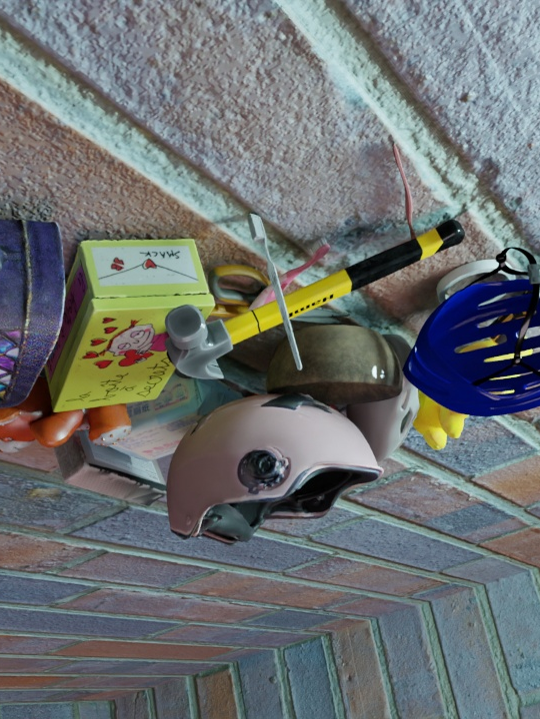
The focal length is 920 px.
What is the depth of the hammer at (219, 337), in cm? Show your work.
Edge pixels: (167, 334), (464, 237)
Actual size parallel to the image plane ≈ 31.2 cm
Size in pixels = √((464 − 167)² + (334 − 237)²) = 312 px
Depth = focal length × actual size / size in pixels = 920 × 31.2 / 312 = 92.0 cm
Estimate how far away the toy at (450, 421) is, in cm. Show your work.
Edge pixels: (479, 340), (436, 450)
Actual size parallel to the image plane ≈ 16.2 cm
Size in pixels = √((479 − 436)² + (450 − 340)²) = 118 px
Depth = focal length × actual size / size in pixels = 920 × 16.2 / 118 = 126.3 cm
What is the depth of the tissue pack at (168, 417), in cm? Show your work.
Edge pixels: (126, 454), (217, 380)
Actual size parallel to the image plane ≈ 14.8 cm
Size in pixels = √((217 − 126)² + (454 − 380)²) = 117 px
Depth = focal length × actual size / size in pixels = 920 × 14.8 / 117 = 116.4 cm
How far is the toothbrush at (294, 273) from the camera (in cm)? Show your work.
Edge pixels: (250, 309), (329, 246)
Actual size parallel to the image plane ≈ 10.6 cm
Size in pixels = √((329 − 250)² + (309 − 246)²) = 101 px
Depth = focal length × actual size / size in pixels = 920 × 10.6 / 101 = 96.6 cm
